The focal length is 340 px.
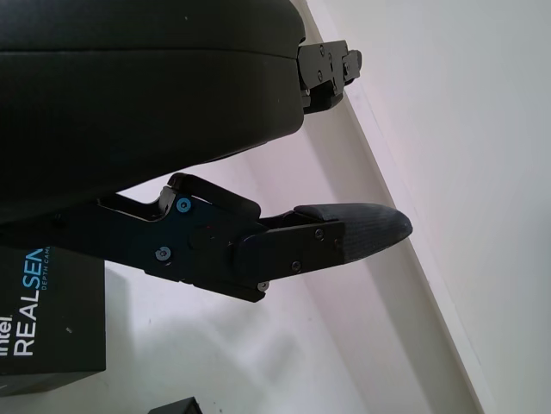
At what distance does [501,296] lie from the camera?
20.40 inches

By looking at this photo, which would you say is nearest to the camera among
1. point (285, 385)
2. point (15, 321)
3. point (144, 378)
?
point (15, 321)

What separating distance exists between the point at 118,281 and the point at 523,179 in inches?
21.36

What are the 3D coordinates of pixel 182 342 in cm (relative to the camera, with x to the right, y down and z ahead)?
(-7.1, 10.7, 25.8)

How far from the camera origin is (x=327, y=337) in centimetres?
58.8

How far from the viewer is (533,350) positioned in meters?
0.519

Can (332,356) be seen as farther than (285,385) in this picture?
Yes

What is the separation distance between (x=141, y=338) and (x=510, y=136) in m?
0.536

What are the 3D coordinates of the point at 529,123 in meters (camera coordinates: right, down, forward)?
(0.361, -0.114, 0.476)

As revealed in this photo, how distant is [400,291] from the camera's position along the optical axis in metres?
0.571

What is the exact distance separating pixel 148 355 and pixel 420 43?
537mm

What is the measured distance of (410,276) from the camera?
1.849ft

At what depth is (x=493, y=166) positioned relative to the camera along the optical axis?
495 mm

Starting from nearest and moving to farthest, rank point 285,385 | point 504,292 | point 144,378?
1. point 144,378
2. point 285,385
3. point 504,292

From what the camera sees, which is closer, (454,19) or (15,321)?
(15,321)

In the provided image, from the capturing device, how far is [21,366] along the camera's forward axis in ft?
0.378

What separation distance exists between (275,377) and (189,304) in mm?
150

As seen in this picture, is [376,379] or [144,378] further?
[376,379]

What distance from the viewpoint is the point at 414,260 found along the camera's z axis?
1.757ft

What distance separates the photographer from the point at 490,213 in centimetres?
50.6

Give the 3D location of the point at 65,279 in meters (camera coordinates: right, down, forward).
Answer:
(-0.092, 0.033, 0.147)

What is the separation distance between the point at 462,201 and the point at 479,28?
250mm

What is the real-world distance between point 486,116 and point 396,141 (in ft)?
0.422
